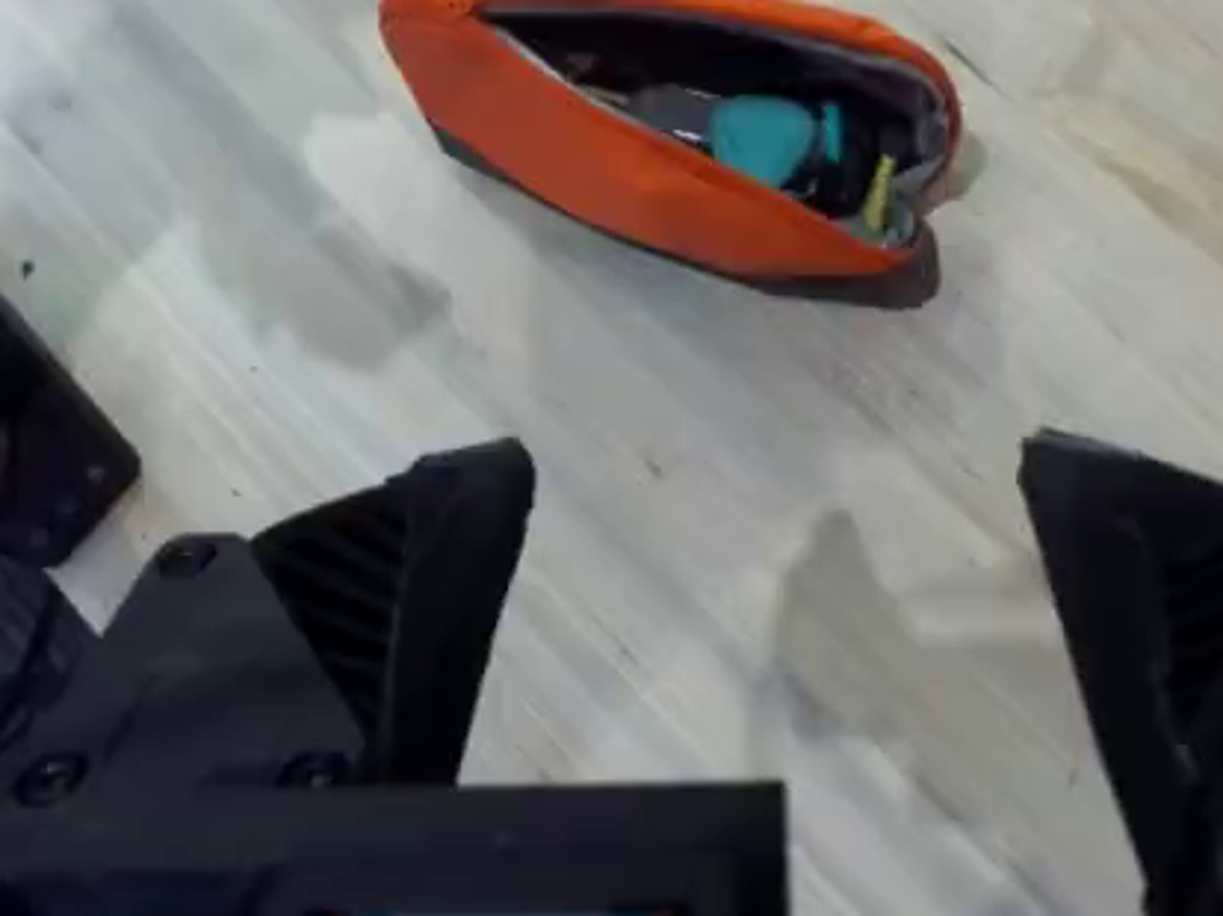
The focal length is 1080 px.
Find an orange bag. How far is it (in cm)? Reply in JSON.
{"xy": [550, 93], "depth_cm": 38.2}
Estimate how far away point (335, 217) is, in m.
0.492
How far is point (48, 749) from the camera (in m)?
0.114
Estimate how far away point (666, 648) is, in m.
0.443
